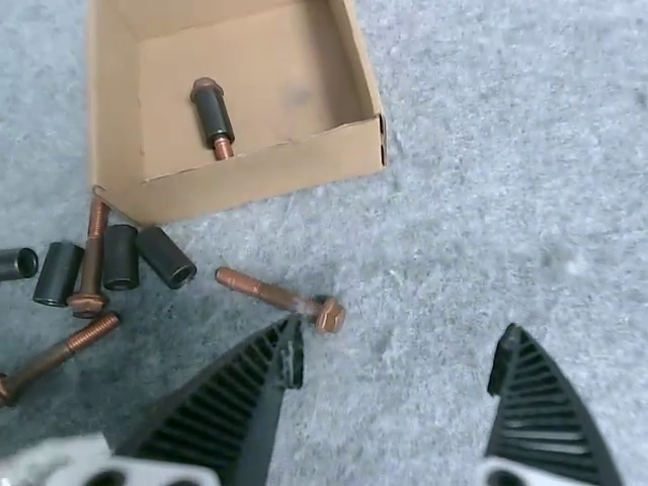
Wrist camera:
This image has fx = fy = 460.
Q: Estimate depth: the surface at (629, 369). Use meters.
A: Somewhere near 0.215 m.
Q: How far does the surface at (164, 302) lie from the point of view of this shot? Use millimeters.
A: Maybe 255 mm.
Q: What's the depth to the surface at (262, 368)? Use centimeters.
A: Approximately 9.9 cm.
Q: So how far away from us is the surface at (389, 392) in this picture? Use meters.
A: I'd say 0.224 m.
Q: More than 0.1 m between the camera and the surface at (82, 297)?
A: Yep
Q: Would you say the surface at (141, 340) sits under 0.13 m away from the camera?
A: Nope
